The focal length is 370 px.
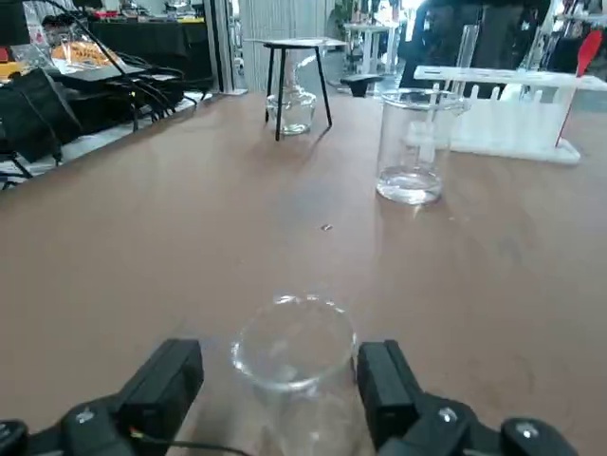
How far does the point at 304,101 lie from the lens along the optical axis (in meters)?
0.56

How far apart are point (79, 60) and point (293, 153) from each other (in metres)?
0.53

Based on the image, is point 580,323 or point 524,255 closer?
point 580,323

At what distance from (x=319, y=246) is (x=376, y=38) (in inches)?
195.67

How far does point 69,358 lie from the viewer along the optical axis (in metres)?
0.21

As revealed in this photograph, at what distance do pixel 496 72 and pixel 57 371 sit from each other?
0.56 meters

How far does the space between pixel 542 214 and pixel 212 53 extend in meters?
0.72

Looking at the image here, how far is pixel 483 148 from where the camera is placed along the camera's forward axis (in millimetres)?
496

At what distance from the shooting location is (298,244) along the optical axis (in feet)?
1.02

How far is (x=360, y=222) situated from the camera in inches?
13.44

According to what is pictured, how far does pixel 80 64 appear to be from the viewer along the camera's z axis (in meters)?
0.71

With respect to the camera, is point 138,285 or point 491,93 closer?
point 138,285

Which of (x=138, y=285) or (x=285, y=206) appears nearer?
(x=138, y=285)

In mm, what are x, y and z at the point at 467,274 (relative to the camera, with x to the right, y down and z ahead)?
(121, 32, 276)

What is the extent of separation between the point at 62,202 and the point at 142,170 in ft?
0.33

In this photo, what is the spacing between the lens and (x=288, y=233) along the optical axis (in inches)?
12.78

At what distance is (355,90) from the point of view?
1.42 meters

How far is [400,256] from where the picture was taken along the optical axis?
29.5 centimetres

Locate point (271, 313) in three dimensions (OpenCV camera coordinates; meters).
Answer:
(-0.023, 0.053, 0.240)

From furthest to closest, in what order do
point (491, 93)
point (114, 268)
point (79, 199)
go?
1. point (491, 93)
2. point (79, 199)
3. point (114, 268)

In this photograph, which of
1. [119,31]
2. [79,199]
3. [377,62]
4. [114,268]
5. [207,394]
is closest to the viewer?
[207,394]

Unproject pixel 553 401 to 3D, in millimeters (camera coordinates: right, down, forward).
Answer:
(127, 87, 186)

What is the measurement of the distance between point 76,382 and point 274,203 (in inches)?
8.97
